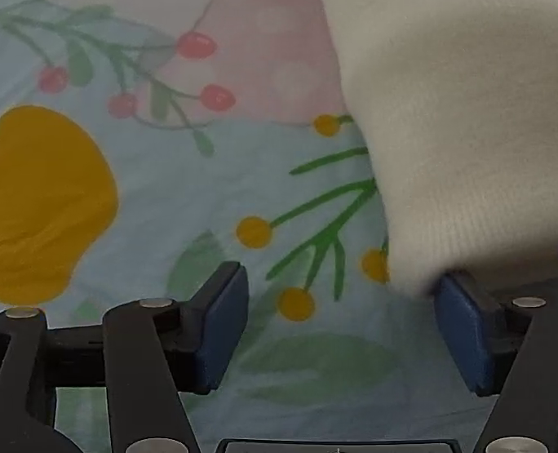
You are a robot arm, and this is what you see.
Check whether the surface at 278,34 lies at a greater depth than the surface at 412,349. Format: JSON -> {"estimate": true}
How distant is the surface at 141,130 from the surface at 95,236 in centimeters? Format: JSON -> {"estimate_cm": 3.9}
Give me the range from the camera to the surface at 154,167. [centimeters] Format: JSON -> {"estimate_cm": 18.5}
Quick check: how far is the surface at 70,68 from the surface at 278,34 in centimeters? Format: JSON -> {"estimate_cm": 7.8}
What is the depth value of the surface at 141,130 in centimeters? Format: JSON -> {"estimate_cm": 19.1}
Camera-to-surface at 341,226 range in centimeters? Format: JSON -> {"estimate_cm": 19.0}
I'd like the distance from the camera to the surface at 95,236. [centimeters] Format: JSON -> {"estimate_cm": 17.5}
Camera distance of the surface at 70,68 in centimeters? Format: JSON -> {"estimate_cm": 19.9}
